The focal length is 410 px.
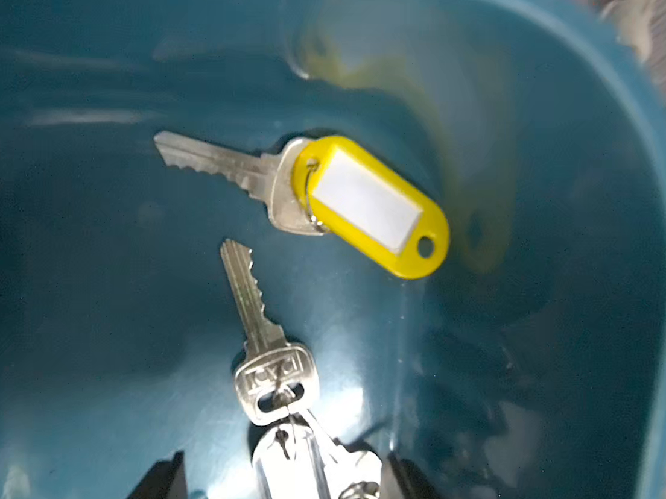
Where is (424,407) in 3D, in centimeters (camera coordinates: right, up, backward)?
(2.8, -4.7, -13.2)

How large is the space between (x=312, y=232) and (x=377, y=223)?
0.018 metres

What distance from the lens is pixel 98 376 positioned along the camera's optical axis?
10.7 cm

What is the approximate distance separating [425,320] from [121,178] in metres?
0.097

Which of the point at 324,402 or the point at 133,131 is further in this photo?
the point at 324,402

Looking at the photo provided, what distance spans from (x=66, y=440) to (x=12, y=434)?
0.014m

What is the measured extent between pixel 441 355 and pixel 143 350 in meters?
0.088

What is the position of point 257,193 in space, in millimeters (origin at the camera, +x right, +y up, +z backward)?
(-21, 14, -109)

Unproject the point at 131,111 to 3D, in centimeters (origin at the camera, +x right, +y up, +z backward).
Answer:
(-5.1, 3.3, -9.7)

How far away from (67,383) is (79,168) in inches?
2.24

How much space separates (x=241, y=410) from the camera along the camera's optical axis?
12.0 centimetres

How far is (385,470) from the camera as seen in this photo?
94 millimetres

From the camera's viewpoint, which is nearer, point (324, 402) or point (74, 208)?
point (74, 208)

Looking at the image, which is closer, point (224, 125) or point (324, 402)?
point (224, 125)

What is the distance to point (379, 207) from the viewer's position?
0.111 meters

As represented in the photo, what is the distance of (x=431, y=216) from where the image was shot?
0.115 metres

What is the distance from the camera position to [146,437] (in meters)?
0.114

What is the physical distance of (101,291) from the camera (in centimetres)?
10.4

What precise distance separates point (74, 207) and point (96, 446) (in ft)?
0.217

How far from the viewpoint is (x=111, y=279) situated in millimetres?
104

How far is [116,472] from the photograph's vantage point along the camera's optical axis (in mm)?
112
